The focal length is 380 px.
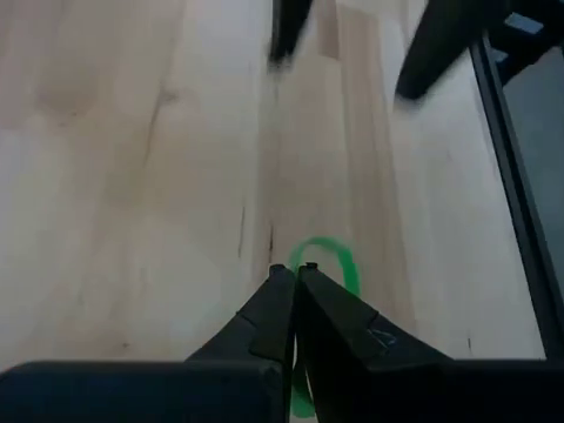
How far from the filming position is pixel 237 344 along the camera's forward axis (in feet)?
0.204

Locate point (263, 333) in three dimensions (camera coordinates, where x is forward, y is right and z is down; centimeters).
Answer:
(6.6, -0.3, 2.1)

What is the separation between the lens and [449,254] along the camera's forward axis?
18.4cm

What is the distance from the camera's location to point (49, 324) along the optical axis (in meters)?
0.115

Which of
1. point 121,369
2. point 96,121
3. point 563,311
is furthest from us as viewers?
point 563,311

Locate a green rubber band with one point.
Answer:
(327,259)

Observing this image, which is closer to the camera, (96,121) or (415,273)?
(96,121)

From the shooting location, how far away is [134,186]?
14.3cm

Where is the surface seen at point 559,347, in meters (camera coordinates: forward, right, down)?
(0.183, 0.130, 0.064)

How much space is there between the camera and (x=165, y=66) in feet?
0.557

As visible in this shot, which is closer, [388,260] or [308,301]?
[308,301]

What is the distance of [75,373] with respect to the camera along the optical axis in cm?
3.4

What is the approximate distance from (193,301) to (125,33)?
0.410 feet

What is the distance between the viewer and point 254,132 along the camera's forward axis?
17.2 cm

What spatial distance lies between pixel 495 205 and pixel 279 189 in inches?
4.85

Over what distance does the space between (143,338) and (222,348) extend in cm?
7.5

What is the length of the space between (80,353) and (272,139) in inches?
4.47

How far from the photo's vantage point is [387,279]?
166 mm
